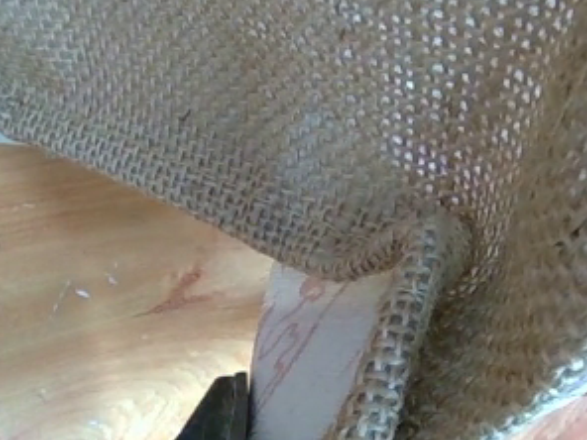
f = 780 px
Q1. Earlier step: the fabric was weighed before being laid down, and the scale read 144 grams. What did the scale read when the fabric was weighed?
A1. 144 grams.

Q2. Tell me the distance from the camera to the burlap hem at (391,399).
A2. 0.099 meters

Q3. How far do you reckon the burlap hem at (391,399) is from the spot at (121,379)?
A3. 0.145 meters

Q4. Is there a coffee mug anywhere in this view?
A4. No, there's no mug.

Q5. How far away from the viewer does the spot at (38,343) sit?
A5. 0.209 meters

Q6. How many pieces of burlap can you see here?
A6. There is one piece of burlap.

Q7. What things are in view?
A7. A brown woven burlap cloth, a wooden surface, a pale strip with reddish line markings, and a dark object at the bottom edge.

